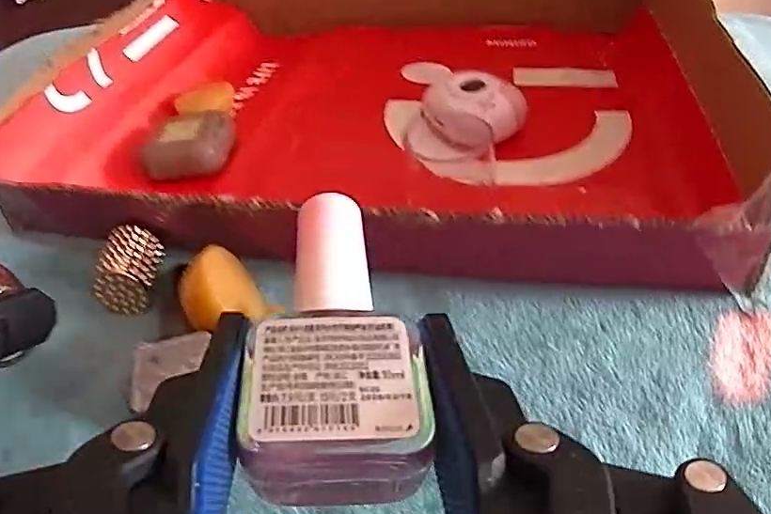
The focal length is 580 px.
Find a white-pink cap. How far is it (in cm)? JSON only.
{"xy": [330, 249], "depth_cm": 12.9}
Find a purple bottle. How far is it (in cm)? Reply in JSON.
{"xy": [337, 400], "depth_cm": 9.3}
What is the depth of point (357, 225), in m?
0.140
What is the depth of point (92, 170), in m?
0.305
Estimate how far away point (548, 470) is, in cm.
6.8
